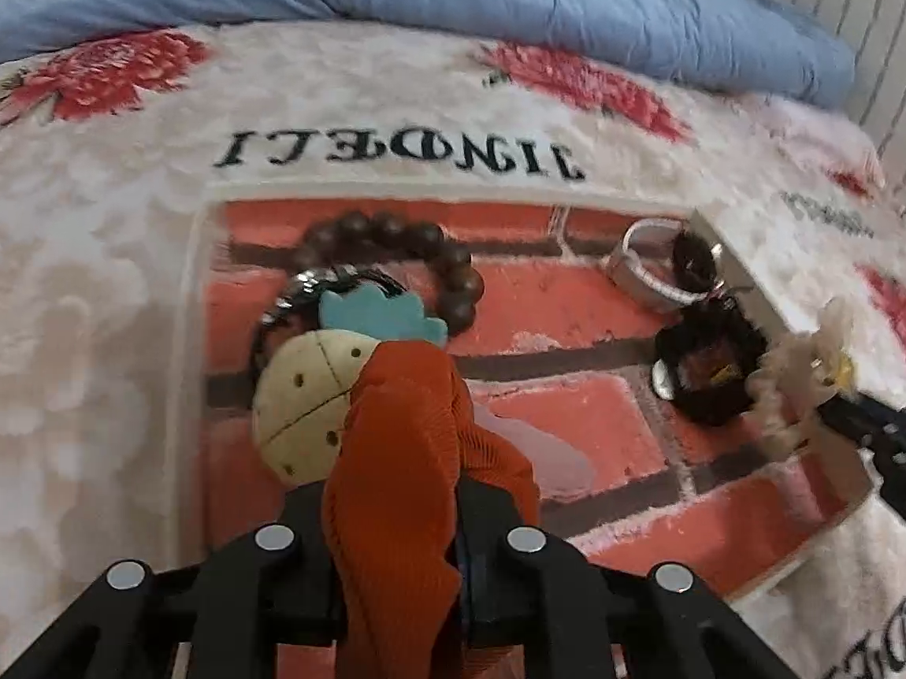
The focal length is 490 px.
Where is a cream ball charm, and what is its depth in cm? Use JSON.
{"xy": [309, 378], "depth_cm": 14.8}
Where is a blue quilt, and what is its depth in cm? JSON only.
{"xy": [650, 20], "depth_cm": 56.6}
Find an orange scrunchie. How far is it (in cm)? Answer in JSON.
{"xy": [414, 599], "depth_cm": 6.4}
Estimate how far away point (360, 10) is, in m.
0.536
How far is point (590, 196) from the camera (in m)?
0.281
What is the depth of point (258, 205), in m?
0.235
